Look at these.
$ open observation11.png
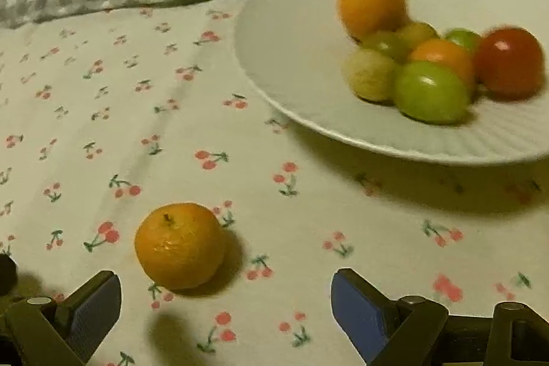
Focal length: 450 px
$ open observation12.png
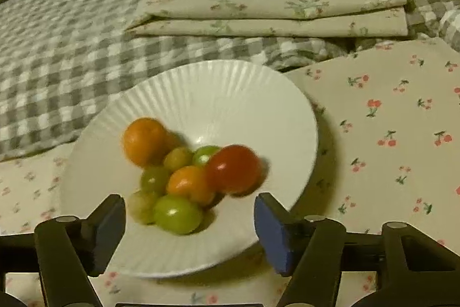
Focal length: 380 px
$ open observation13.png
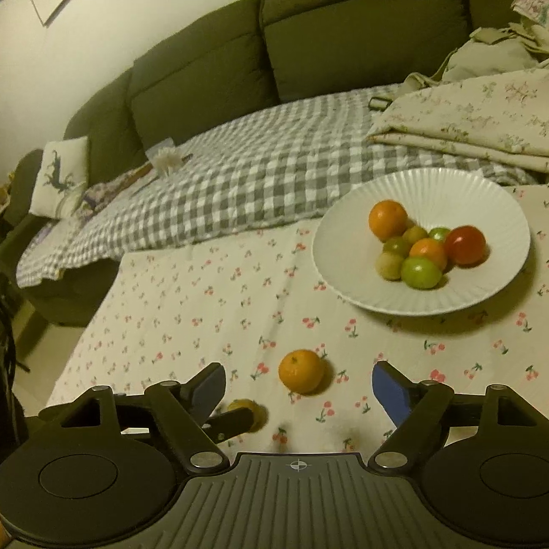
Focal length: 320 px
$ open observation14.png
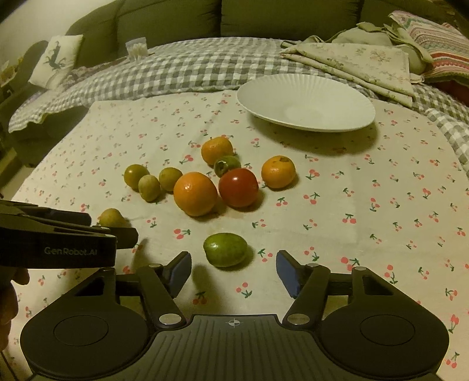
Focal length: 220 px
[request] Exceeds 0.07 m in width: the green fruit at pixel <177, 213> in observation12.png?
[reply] No
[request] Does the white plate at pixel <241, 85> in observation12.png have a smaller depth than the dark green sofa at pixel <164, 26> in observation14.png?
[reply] Yes
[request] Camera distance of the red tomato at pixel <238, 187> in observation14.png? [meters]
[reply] 0.196 m
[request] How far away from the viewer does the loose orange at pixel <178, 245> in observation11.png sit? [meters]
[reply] 0.171 m
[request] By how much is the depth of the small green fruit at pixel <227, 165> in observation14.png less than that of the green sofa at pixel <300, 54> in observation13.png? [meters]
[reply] 0.466 m
